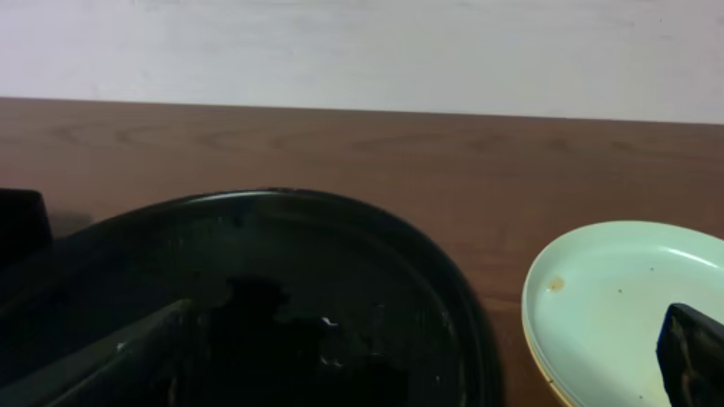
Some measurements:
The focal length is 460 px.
Input: What's the lateral misalignment of the plate at [621, 268] relative to the jaws in meters? Use a full sentence.
Output: The sideways correction needed to align the end effector with the plate at [621, 268] is 0.141 m right.
Input: Tell me whether the jaws would still fall short of the plate at [621, 268] once pushed 0.4 m along their axis. Answer yes or no.
Output: No.
